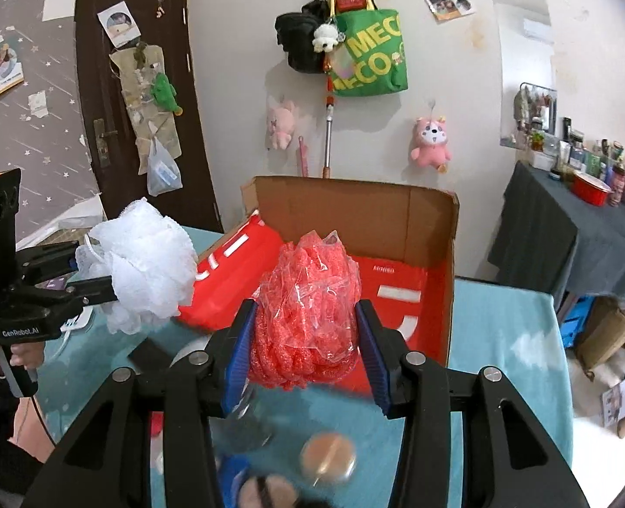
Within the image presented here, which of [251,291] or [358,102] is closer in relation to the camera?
[251,291]

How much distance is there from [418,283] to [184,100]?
1697mm

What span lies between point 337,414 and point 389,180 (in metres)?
1.191

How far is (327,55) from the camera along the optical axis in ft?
2.836

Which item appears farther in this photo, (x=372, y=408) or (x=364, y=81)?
(x=364, y=81)

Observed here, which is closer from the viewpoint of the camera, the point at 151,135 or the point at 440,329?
the point at 440,329

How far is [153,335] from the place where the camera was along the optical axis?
34.1 cm

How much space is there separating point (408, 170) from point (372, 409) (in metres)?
1.162

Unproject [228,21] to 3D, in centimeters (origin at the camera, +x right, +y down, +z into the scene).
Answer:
(-48.0, -134.1, 105.1)

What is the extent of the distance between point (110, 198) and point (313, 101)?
1.165 meters

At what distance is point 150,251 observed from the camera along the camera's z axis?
0.527 ft

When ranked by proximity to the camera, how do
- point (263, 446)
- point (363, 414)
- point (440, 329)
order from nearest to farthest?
point (263, 446)
point (363, 414)
point (440, 329)

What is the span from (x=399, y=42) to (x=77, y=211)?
1.570 m

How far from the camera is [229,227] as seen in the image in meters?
1.945

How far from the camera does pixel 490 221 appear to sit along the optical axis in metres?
1.115

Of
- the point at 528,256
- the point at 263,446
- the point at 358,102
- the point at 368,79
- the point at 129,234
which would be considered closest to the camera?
the point at 129,234

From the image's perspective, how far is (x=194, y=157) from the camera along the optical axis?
157.1 cm

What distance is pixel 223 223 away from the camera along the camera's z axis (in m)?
1.960

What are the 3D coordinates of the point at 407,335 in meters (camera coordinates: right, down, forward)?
(0.121, 0.105, 0.317)

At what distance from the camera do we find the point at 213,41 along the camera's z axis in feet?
3.813

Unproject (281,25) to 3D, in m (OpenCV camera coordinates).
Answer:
(-0.120, -0.933, 0.798)

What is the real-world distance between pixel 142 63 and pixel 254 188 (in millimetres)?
1328

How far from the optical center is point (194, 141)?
1532mm
